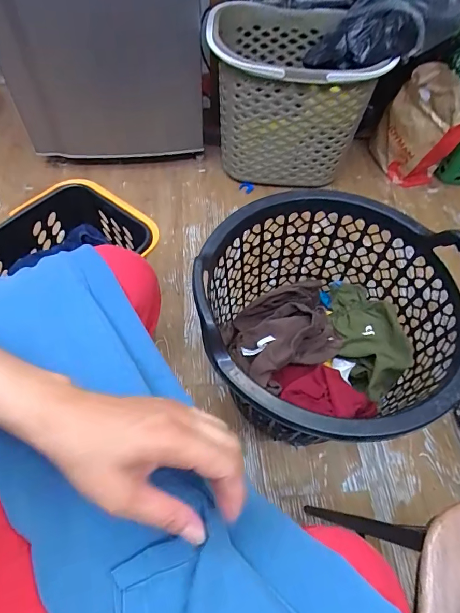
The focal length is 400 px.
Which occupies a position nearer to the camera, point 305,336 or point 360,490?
point 305,336

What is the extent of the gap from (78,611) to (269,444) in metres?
0.595

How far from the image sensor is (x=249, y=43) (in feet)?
3.748

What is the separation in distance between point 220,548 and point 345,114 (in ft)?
3.429

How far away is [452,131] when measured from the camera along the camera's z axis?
1.139 meters

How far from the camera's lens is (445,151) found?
1197 mm

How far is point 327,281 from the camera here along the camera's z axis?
3.053ft

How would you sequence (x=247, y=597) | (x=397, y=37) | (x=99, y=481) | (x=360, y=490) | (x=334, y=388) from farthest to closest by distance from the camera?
(x=397, y=37) → (x=360, y=490) → (x=334, y=388) → (x=247, y=597) → (x=99, y=481)

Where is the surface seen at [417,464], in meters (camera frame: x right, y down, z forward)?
(0.398, 0.334, 0.852)

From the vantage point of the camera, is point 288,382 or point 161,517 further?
point 288,382

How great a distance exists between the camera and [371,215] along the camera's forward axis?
772 millimetres

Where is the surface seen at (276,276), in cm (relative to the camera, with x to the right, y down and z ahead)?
(10.5, -6.9, 91.7)

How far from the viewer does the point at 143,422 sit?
0.264 meters

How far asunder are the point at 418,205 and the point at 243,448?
37.09 inches

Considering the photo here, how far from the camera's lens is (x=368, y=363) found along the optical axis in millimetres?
801

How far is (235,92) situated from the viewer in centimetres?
105.6

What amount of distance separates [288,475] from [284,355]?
0.284 m

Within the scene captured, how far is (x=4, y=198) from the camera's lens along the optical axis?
122.3cm

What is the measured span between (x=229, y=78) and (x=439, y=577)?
1.053 metres

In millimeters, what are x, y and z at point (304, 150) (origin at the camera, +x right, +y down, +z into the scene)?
(208, -437, 1135)

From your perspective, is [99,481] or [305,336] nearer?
[99,481]

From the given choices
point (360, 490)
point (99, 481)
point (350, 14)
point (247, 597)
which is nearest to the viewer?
point (99, 481)

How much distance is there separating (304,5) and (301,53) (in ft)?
0.359
